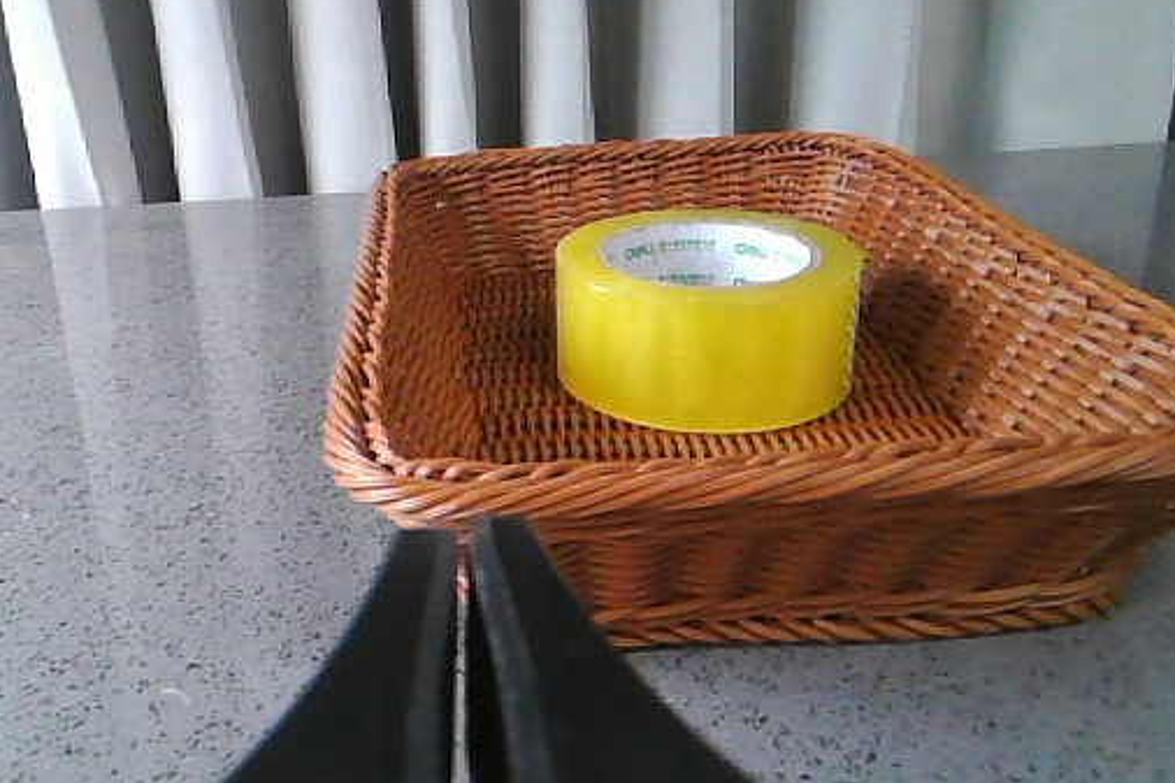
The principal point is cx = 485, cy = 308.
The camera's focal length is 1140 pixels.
Tell me the coordinates of the tape in the camera's frame of reference, where the axes are x forward, y right, z up, in centimeters.
Answer:
(38.1, 7.3, -0.4)
